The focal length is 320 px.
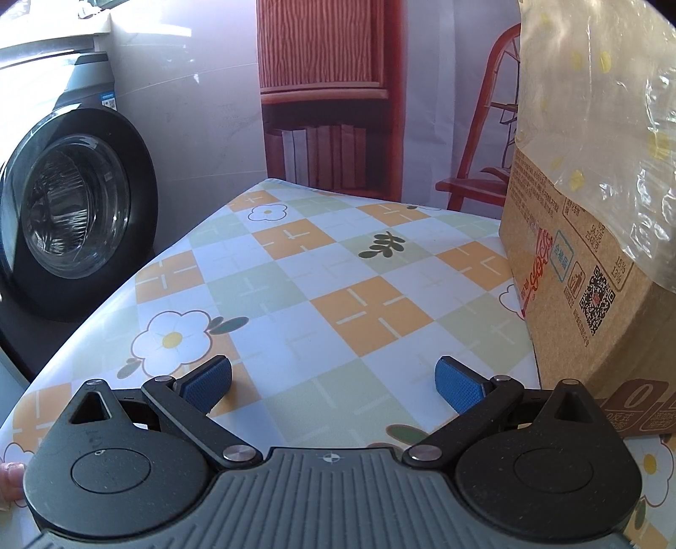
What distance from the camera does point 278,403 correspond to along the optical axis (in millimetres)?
138

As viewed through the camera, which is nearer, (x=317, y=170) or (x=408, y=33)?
(x=408, y=33)

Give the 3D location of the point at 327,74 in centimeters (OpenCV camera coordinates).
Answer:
(-0.7, -28.9, 36.1)

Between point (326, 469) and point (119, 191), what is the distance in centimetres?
84.8

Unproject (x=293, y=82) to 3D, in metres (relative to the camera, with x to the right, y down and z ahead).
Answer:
(-0.053, -0.281, 0.369)

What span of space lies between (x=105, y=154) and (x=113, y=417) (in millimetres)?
796

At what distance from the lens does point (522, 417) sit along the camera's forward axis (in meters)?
0.08

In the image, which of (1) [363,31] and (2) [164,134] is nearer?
(1) [363,31]

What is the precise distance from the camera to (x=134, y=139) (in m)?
0.60

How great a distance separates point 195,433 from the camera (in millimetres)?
65

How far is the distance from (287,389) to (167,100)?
0.86 metres

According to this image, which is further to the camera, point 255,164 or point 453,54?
point 255,164

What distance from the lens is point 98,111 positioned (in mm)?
453

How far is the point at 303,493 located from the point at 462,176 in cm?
52.8

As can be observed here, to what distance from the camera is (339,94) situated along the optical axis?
14.97 inches

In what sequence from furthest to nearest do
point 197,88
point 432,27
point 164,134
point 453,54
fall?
point 164,134 → point 197,88 → point 453,54 → point 432,27

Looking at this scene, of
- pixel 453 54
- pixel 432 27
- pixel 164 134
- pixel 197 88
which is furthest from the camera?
pixel 164 134

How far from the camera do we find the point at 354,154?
437 millimetres

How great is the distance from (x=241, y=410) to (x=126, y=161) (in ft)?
2.50

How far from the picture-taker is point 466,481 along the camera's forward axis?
0.157ft

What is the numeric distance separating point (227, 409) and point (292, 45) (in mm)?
431

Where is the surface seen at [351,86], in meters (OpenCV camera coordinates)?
(0.027, -0.275, 0.373)

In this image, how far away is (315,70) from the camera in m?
0.36
